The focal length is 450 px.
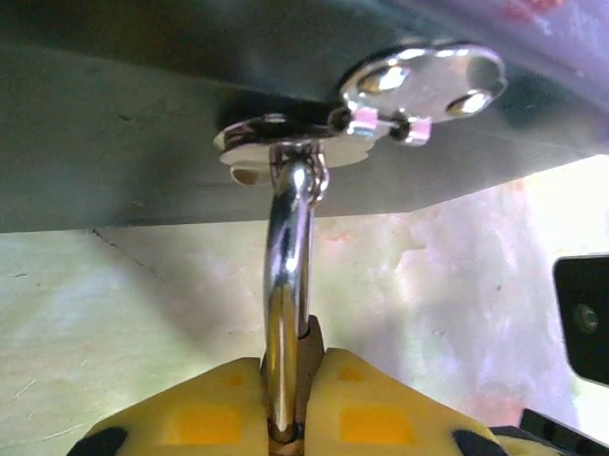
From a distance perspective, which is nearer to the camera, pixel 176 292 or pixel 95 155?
pixel 95 155

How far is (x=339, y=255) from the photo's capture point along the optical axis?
0.549 ft

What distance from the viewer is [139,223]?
11.2cm

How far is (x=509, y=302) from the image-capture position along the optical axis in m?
0.254

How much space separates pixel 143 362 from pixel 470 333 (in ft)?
0.532

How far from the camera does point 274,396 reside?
2.79 inches

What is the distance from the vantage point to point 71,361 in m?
0.101

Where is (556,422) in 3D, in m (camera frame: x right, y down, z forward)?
(0.092, 0.071, 0.172)

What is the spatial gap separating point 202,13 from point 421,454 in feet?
0.190

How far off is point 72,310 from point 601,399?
351mm

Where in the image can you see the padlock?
[288, 283]

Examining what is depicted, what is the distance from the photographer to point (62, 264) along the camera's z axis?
103 millimetres

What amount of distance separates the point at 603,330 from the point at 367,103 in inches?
5.35

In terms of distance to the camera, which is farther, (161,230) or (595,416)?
(595,416)

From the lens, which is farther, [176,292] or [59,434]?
[176,292]

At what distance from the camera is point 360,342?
0.167 meters

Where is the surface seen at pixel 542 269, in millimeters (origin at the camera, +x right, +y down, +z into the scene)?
(150, 26, 292)

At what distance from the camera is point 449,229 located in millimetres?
224
